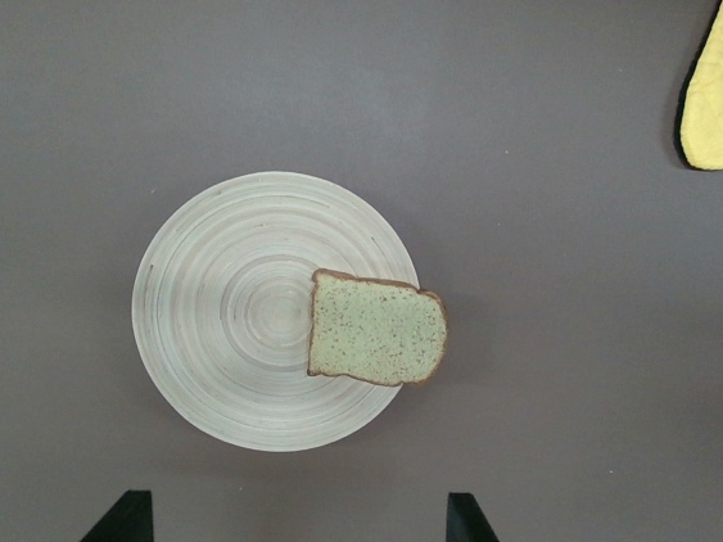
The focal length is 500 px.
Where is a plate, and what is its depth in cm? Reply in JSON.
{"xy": [220, 320], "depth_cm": 53.8}
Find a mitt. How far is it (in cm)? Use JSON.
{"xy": [714, 91], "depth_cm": 50.0}
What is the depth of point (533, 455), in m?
0.60
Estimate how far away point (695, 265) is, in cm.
55.3
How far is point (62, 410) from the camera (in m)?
0.57
